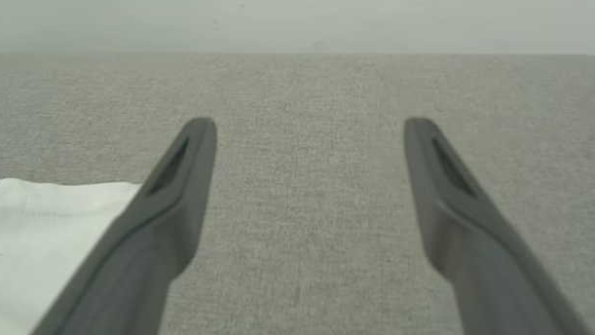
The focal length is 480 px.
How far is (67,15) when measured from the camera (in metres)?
0.599

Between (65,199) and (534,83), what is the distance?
32.2 centimetres

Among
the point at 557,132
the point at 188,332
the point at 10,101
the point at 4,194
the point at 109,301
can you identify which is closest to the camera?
the point at 109,301

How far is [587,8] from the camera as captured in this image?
52.9cm

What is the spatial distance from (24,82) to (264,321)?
30.0 cm

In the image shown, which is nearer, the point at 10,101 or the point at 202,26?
the point at 10,101

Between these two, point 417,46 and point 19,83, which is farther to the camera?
point 417,46

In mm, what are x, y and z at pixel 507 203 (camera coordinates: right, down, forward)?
(112, 18, 252)

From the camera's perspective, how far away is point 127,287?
0.241 feet

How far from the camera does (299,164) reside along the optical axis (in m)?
0.280

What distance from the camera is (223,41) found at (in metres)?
0.604

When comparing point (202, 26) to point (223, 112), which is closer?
point (223, 112)

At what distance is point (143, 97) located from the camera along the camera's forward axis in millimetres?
350

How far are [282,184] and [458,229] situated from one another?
0.190m

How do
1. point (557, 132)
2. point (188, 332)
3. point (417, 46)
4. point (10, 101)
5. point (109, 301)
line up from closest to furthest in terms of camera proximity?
point (109, 301) → point (188, 332) → point (557, 132) → point (10, 101) → point (417, 46)

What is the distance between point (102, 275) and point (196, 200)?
0.071ft

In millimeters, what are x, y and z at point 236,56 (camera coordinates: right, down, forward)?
(-54, -97, 406)

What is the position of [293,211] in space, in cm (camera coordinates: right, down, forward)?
(-0.2, 2.2, 25.2)

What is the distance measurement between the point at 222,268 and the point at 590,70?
32.2 centimetres

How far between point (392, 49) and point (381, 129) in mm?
321

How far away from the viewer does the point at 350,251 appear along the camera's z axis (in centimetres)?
23.3

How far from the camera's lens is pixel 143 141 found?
0.998 ft

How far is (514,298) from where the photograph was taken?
0.071m
